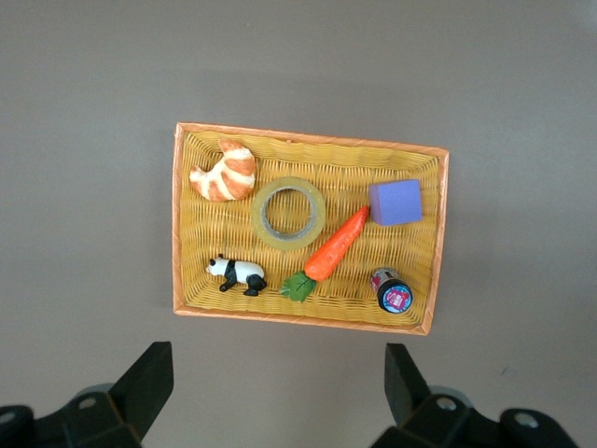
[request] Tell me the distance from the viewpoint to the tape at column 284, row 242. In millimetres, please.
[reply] 549mm.
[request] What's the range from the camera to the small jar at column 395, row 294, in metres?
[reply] Its depth is about 0.515m.
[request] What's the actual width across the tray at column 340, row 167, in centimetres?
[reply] About 27.9cm.
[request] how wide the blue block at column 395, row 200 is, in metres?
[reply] It's about 0.073m across.
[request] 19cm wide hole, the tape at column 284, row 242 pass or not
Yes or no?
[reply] yes
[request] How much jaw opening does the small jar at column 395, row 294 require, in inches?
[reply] Roughly 1.7in.
